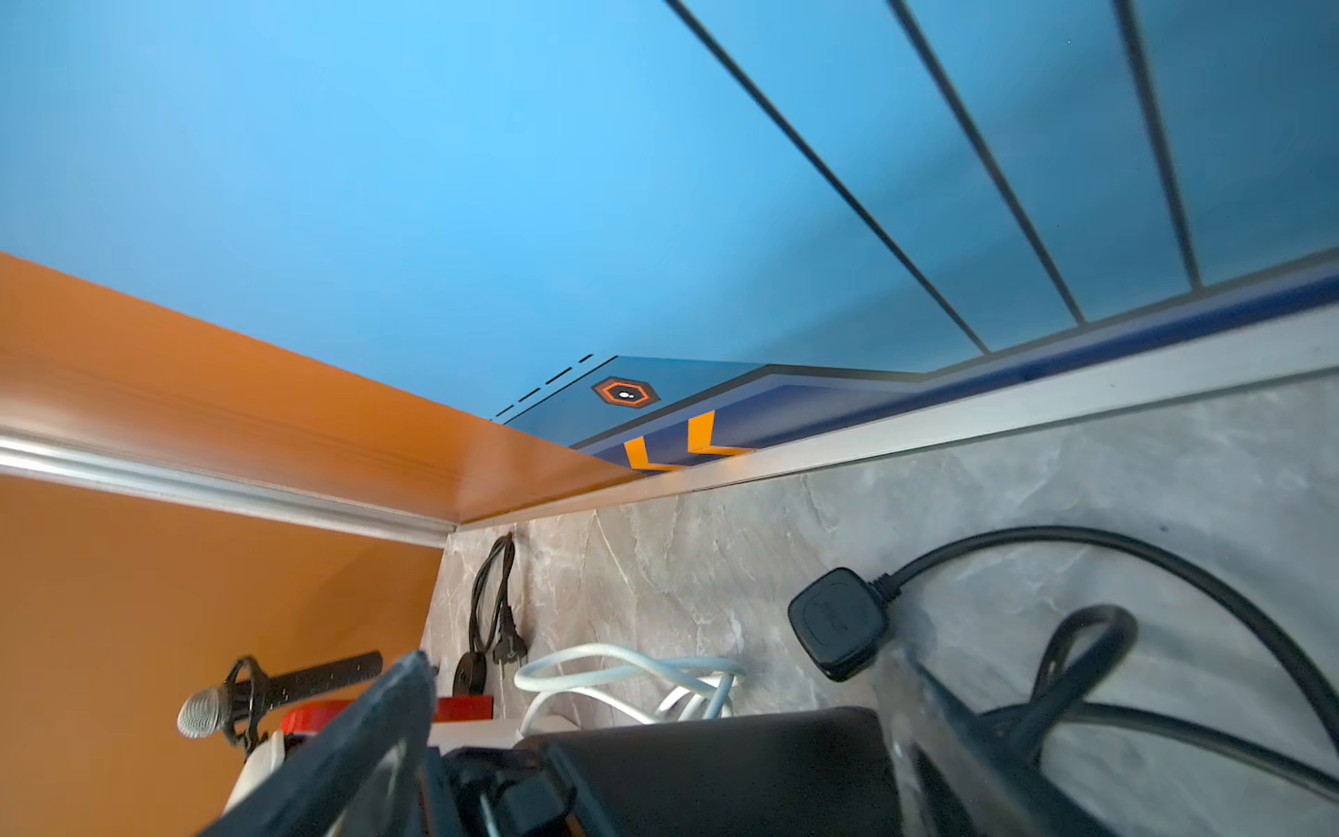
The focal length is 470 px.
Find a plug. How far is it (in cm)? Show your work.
Position in the image: (838, 619)
Opposite edges: (806, 651), (877, 592)
Apparent size = sqrt((877 - 806)^2 + (651 - 592)^2) = 92 px
Real size ≈ 4.7 cm
Distance from the camera = focal length * real size / apparent size = 470 * 4.7 / 92 = 24.0 cm
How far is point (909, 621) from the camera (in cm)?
25.0
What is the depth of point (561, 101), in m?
0.148
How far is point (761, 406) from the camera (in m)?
0.332
